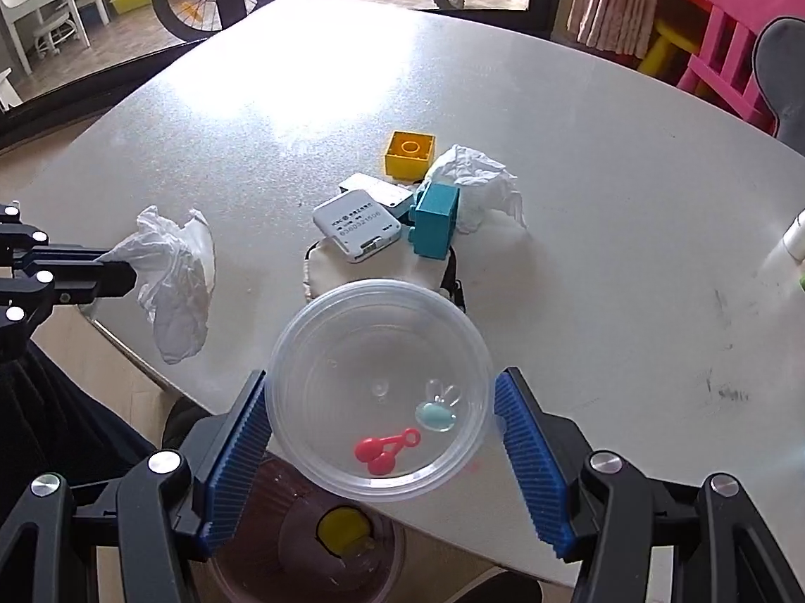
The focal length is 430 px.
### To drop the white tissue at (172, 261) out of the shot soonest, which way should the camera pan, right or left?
right

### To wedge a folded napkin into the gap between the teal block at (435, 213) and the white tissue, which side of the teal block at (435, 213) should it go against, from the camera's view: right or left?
left

